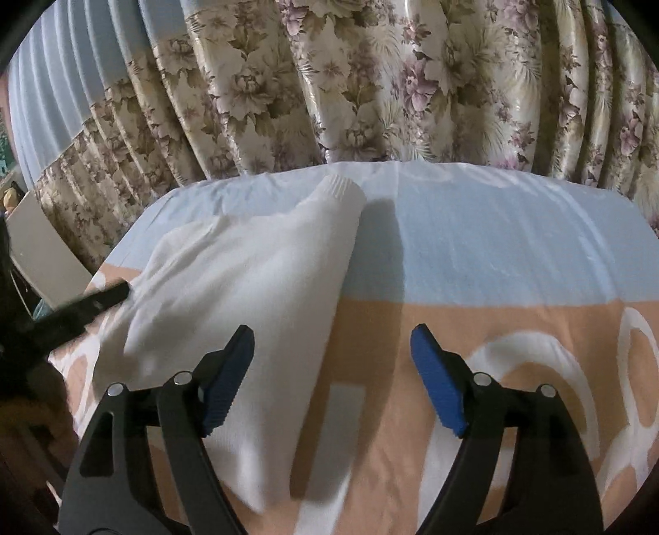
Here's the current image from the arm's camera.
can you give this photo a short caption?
a robot gripper reaches toward a folded white knit item on a colourful cloth.
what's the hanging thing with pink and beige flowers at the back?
a floral curtain
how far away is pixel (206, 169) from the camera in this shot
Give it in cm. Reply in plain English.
Pixel (206, 169) appears at a camera distance of 65.4 cm.
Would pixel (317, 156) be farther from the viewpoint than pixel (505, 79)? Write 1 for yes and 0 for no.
1
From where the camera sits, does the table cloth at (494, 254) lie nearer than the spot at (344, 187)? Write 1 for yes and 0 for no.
1
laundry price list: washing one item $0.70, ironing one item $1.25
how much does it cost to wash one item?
$0.70
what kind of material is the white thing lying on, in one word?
cloth
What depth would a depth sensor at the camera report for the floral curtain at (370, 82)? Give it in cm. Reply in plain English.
The floral curtain at (370, 82) appears at a camera distance of 47.1 cm.
